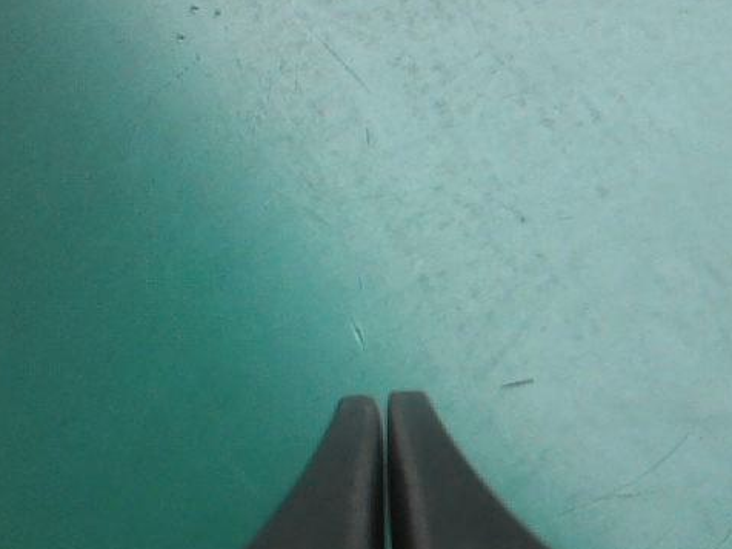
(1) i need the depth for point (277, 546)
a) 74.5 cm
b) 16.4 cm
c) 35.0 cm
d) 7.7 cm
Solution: d
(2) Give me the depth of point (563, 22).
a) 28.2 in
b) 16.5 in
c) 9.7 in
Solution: c
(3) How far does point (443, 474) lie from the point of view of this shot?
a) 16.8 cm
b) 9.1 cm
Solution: b
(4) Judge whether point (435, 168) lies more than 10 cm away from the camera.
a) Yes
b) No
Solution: a
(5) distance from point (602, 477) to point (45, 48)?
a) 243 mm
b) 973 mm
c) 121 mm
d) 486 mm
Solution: a
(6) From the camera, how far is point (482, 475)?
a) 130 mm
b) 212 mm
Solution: b
